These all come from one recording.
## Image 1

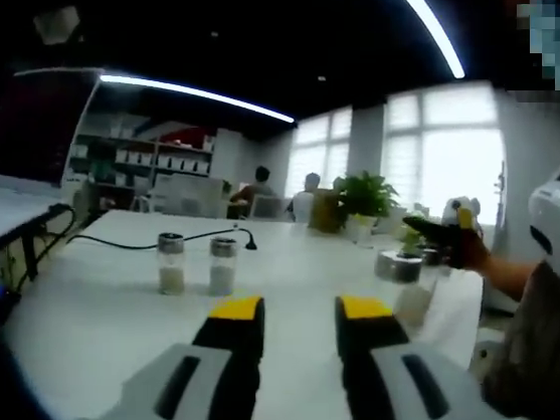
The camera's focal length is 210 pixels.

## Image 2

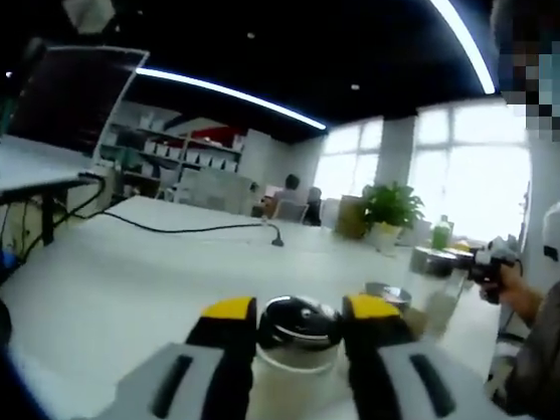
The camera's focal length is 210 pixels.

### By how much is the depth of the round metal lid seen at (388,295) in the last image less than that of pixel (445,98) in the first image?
1.67m.

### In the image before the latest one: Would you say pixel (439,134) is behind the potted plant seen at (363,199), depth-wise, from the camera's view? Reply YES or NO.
YES.

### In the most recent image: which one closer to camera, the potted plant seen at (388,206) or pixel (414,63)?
The potted plant seen at (388,206).

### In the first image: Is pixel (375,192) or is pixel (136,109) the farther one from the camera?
Pixel (136,109).

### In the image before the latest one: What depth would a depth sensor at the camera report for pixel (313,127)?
4.07m.

